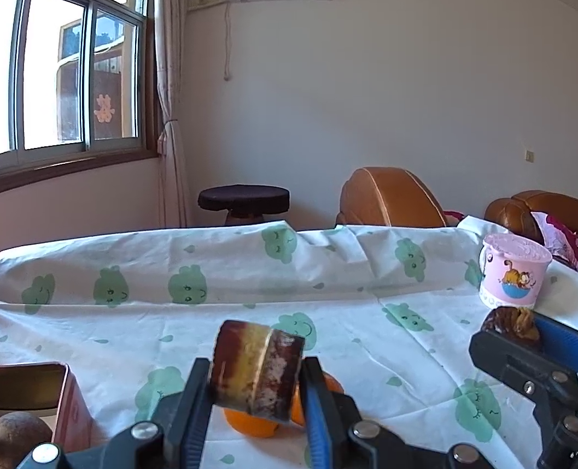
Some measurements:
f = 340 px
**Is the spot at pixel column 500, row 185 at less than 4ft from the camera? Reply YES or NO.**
NO

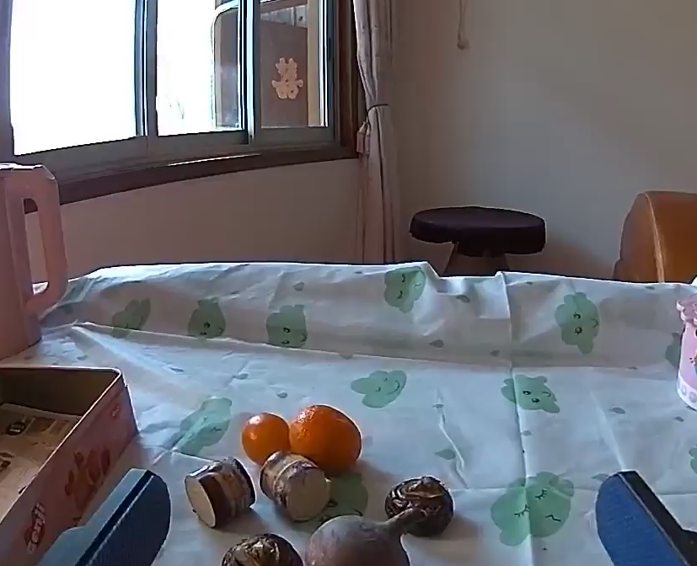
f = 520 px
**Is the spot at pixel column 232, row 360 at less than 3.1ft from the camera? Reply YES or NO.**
YES

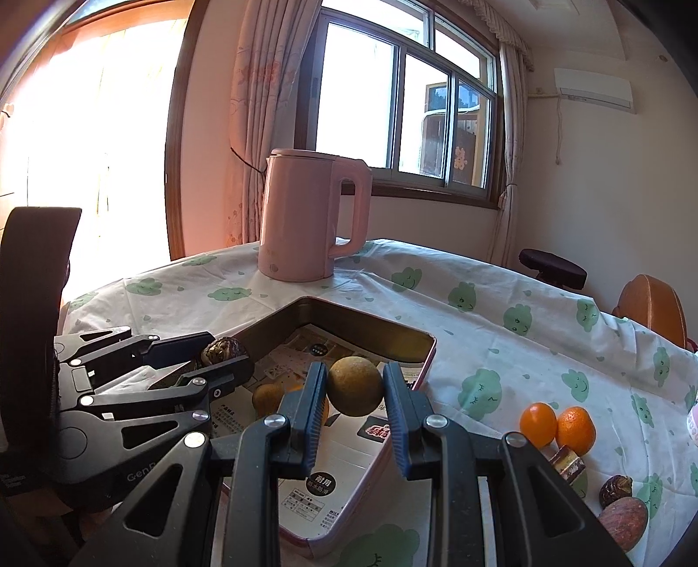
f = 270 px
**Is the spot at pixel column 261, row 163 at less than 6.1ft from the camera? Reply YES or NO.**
YES

